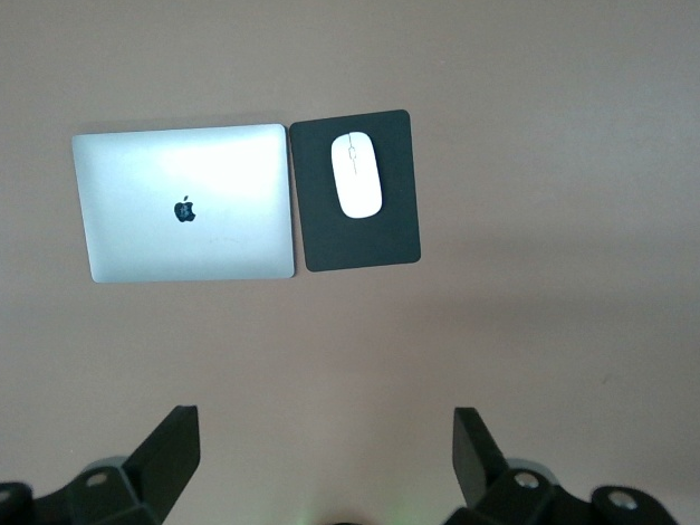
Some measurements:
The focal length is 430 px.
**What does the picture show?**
It shows a closed silver laptop next to a white mouse on a dark pad, with black gripper parts at the bottom edge.

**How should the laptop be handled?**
Gently, kept level, without pressing on the lid.

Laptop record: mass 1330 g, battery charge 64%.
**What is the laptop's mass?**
1330 g

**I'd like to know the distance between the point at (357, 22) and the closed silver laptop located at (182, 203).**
13.4 inches

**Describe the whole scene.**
A closed silver laptop with a dark apple logo lies on a plain, light surface. Right beside it is a dark rectangular mouse pad with a white mouse on top. Two black gripper fingers reach in from the bottom corners of the view.

